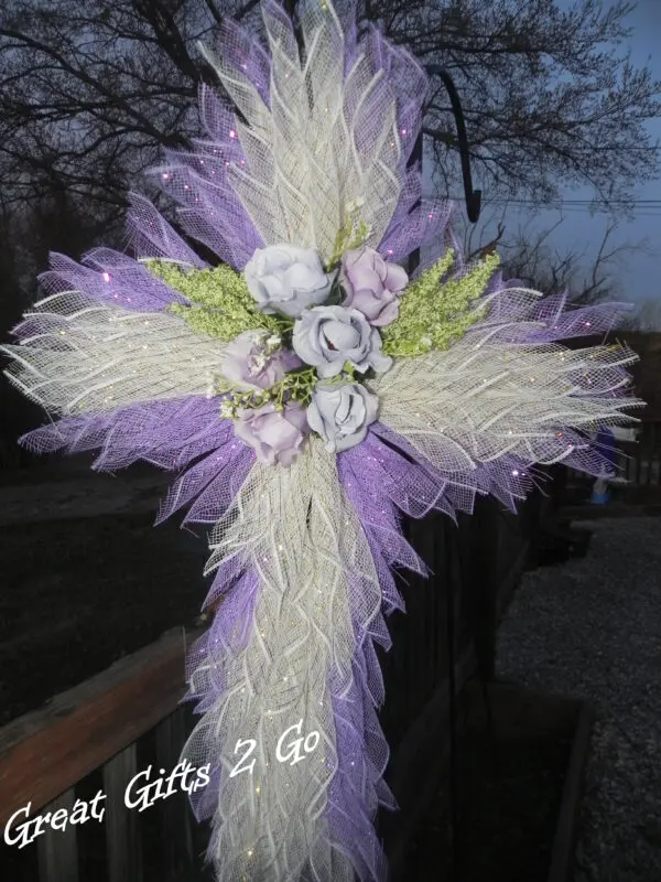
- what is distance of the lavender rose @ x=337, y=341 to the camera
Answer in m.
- approx. 0.835m
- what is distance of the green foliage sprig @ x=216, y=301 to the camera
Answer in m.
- approx. 0.867m
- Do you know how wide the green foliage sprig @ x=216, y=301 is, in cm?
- approx. 6.5cm
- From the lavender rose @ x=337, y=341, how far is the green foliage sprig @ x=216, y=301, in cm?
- approx. 12.0cm
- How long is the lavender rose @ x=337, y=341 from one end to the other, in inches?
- approx. 3.5in
